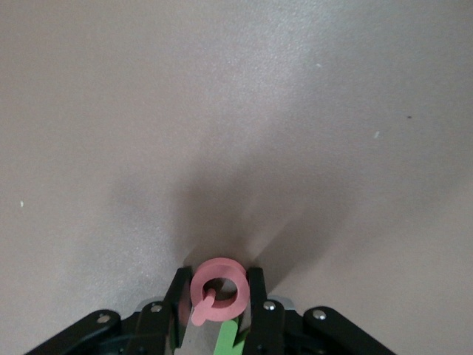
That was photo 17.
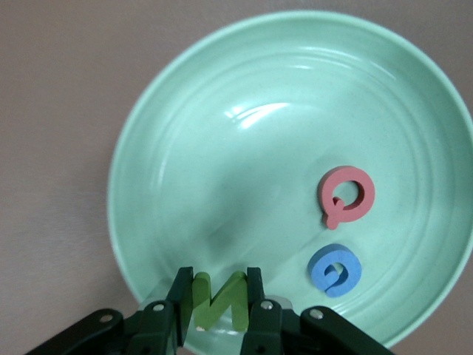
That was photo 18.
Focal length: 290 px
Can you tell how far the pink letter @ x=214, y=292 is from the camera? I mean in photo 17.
157 millimetres

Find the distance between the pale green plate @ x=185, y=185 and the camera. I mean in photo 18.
167 millimetres

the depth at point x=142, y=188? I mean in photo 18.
158 millimetres

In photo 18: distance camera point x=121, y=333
107 millimetres

